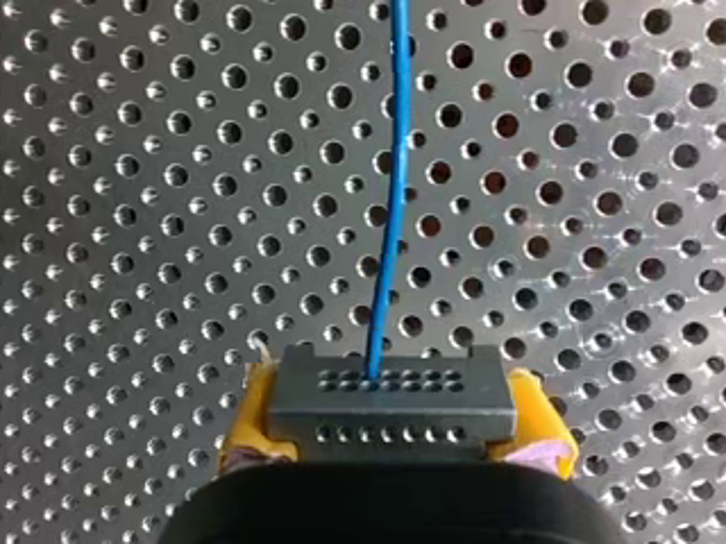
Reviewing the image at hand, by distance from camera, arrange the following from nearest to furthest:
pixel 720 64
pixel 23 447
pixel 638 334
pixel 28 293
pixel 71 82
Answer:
1. pixel 720 64
2. pixel 638 334
3. pixel 71 82
4. pixel 28 293
5. pixel 23 447

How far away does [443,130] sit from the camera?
0.801 ft

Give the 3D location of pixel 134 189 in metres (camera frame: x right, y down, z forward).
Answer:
(-0.090, -0.033, 0.274)

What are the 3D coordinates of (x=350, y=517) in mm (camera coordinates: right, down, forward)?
(-1, 26, 73)

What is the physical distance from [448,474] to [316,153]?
0.192 metres

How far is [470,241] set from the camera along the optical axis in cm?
25.2

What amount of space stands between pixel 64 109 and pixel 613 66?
0.204 meters

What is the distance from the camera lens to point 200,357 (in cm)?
28.7

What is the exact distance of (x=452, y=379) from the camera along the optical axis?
4.64 inches

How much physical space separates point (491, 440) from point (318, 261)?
16.5 centimetres

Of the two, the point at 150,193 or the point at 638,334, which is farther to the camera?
the point at 150,193

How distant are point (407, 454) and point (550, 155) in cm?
15.5

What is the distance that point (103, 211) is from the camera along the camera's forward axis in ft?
0.916

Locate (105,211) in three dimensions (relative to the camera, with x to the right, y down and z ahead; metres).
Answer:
(-0.103, -0.024, 0.279)

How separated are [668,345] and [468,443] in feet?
0.537

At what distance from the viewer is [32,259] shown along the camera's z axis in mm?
291

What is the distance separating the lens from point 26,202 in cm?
28.5

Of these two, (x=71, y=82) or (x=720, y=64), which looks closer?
(x=720, y=64)

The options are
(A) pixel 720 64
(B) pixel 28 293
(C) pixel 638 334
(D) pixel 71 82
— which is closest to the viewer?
(A) pixel 720 64

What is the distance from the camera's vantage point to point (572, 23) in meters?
0.228

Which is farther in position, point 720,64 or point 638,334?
point 638,334

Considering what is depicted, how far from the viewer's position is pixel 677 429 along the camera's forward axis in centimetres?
25.4

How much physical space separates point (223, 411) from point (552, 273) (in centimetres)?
14.8
